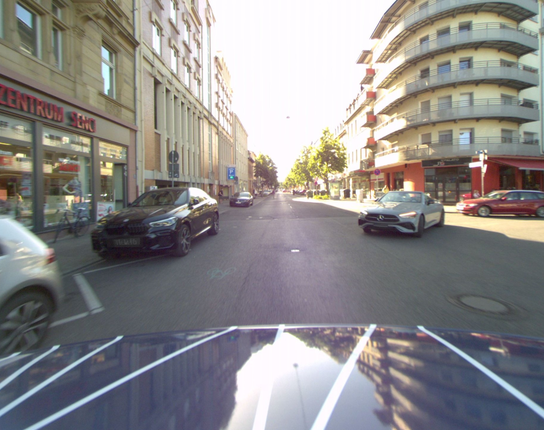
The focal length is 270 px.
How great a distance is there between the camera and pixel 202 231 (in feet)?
26.0

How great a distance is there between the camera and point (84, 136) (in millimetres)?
9642

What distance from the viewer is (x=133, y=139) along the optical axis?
12.8 metres

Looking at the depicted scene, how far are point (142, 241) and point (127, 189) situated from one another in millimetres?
7287

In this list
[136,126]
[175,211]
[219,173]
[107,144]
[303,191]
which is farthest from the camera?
[303,191]

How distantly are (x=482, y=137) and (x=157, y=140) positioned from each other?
2358 centimetres

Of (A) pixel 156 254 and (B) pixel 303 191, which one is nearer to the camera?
(A) pixel 156 254

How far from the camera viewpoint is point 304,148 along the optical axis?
63490mm

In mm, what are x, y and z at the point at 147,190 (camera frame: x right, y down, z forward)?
(-6450, -1298, 14183)

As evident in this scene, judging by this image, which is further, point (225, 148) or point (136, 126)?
point (225, 148)

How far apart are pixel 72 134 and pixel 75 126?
281 millimetres

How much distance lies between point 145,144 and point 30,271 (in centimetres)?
1256

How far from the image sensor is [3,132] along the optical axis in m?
7.14

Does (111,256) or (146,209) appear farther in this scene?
(146,209)

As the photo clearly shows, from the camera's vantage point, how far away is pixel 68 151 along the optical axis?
29.9 feet

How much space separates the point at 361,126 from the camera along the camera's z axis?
3850cm

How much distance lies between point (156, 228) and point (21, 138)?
5.24m

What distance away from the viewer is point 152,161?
14901mm

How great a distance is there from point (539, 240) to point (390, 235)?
13.7 ft

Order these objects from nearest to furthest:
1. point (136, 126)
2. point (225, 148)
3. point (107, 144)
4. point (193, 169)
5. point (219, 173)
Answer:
1. point (107, 144)
2. point (136, 126)
3. point (193, 169)
4. point (219, 173)
5. point (225, 148)

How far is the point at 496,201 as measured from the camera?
43.7ft

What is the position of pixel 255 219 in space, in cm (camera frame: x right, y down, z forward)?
(-90, 17, 1530)

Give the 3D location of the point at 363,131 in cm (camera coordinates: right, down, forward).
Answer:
(1306, -1201, 3703)
